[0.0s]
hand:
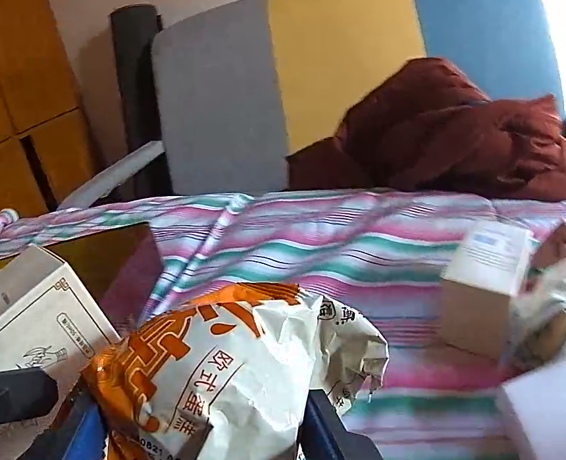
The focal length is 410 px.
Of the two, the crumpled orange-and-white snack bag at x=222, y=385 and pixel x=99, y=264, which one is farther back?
Pixel x=99, y=264
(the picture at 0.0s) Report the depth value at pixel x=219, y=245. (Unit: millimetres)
420 mm
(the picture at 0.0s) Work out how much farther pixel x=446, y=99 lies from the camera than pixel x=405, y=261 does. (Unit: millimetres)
105 mm
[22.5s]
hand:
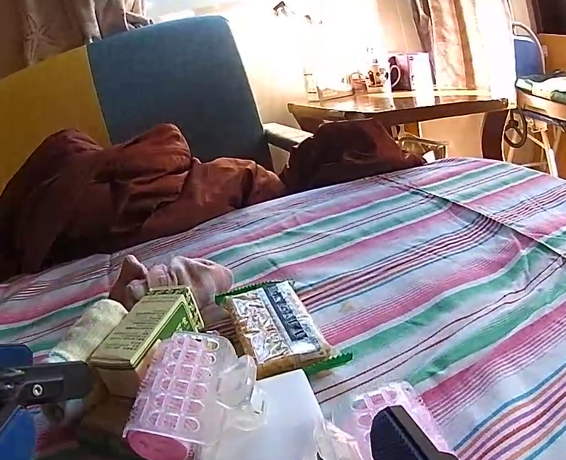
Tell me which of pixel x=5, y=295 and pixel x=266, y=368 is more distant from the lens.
Pixel x=5, y=295
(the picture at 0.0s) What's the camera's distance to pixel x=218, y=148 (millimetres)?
1089 mm
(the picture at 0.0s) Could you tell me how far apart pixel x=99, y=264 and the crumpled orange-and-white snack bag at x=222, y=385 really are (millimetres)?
349 mm
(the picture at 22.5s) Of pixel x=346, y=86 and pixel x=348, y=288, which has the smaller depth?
Pixel x=348, y=288
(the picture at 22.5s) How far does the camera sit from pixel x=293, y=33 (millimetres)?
1176 mm
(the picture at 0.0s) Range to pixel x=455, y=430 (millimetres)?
189 mm
